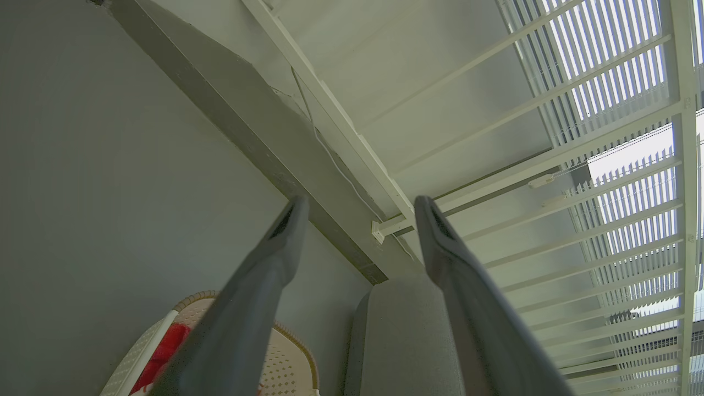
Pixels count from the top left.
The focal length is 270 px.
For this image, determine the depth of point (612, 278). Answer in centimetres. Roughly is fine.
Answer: 99
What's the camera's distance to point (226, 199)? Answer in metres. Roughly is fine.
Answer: 0.61
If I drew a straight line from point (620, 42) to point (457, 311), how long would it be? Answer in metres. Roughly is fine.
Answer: 0.92
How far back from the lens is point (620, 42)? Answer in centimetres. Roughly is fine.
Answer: 61
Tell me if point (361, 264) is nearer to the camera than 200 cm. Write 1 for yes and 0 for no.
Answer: 1
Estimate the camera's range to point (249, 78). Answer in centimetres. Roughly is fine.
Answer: 76
